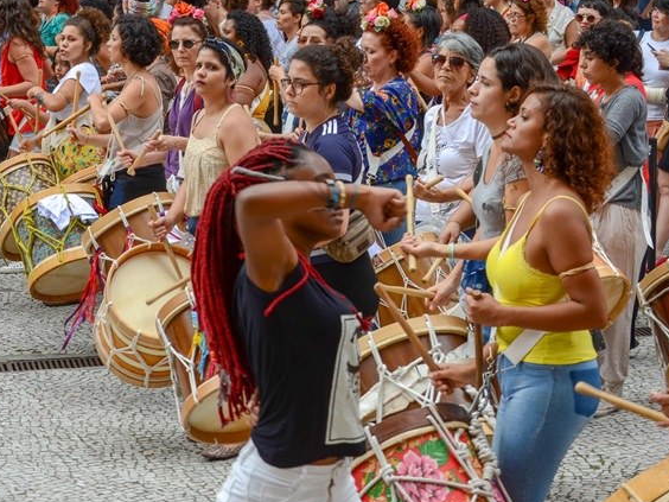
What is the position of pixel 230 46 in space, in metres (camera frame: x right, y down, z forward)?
(-0.45, -0.89, 5.91)

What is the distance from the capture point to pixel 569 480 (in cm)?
507

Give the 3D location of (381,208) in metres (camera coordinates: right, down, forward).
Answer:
(0.10, -0.09, 2.84)

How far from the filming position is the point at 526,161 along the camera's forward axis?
3.82 metres

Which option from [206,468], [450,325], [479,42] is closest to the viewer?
[450,325]

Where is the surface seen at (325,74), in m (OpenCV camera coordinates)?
(-0.04, -0.72, 5.53)

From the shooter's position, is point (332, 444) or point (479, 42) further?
point (479, 42)

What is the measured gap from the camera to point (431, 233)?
18.1 ft

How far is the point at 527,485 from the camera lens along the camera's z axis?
3618 millimetres

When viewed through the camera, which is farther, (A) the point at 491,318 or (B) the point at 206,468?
(B) the point at 206,468

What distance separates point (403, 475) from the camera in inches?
136

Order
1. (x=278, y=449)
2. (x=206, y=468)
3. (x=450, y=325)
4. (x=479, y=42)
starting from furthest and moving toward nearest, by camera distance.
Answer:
(x=479, y=42), (x=206, y=468), (x=450, y=325), (x=278, y=449)

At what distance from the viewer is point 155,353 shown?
224 inches

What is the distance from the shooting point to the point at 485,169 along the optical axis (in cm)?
486

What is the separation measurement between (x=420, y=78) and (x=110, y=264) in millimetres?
2269

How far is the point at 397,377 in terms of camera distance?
3789mm

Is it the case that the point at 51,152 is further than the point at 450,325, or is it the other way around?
the point at 51,152

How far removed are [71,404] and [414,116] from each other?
2082 mm

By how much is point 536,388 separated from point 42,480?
2361 millimetres

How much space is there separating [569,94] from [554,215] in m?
0.43

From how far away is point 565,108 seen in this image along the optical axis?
3.77 metres

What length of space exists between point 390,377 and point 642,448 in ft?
6.54

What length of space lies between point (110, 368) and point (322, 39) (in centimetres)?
245
